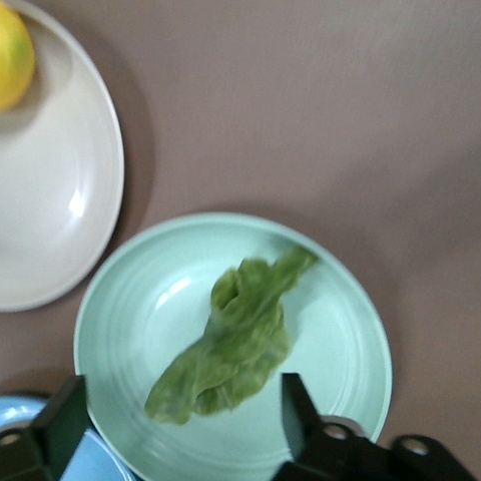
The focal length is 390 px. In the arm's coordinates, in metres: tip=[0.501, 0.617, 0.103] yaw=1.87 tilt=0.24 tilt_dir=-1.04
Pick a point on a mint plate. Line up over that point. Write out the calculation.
Mint plate: pixel (348, 332)
Going straight down, the gripper lands at: (219, 318)
Error right in the image ~ 0.079 m
Error up in the image ~ -0.014 m
Image right, in the arm's axes = (cos(yaw), sin(yaw)) = (cos(1.87), sin(1.87)) = (-0.295, 0.956)
Image up, in the arm's axes = (-sin(yaw), cos(yaw)) = (-0.956, -0.295)
Move = error right * image right + error up * image up = 0.079 * (-0.295, 0.956) + (-0.014) * (-0.956, -0.295) = (-0.010, 0.080) m
Goal = tip + move = (0.501, 0.617) + (-0.010, 0.080) = (0.491, 0.697) m
Length of the move = sqrt((-0.010)**2 + 0.080**2) = 0.081 m
Lined up already (within 0.02 m)? 0.081 >= 0.02, so no
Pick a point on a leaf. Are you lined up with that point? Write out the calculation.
Leaf: pixel (232, 342)
Going straight down, the gripper lands at: (219, 318)
Error right in the image ~ 0.008 m
Error up in the image ~ -0.015 m
Image right, in the arm's axes = (cos(yaw), sin(yaw)) = (cos(1.87), sin(1.87)) = (-0.295, 0.956)
Image up, in the arm's axes = (-sin(yaw), cos(yaw)) = (-0.956, -0.295)
Move = error right * image right + error up * image up = 0.008 * (-0.295, 0.956) + (-0.015) * (-0.956, -0.295) = (0.012, 0.012) m
Goal = tip + move = (0.501, 0.617) + (0.012, 0.012) = (0.513, 0.629) m
Length of the move = sqrt(0.012**2 + 0.012**2) = 0.017 m
Lined up (within 0.02 m)? 0.017 < 0.02, so yes
